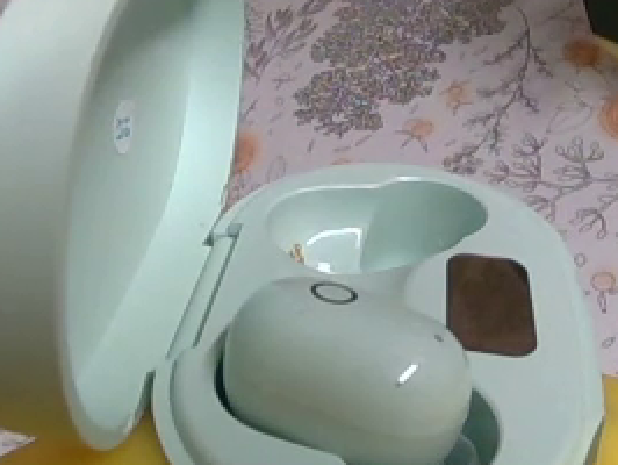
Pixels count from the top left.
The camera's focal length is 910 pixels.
### I need the mint charging case located at (101, 266) at the earbud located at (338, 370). Do I move it left or right in the picture?
right

### Along the camera's axes, how far is it from the case lid located at (89, 328) to the earbud located at (338, 370) in each of left/right, up/down and forward/back? (in centimeters) Use signs: + is right and up and forward.
+2.4, -0.1, -1.0

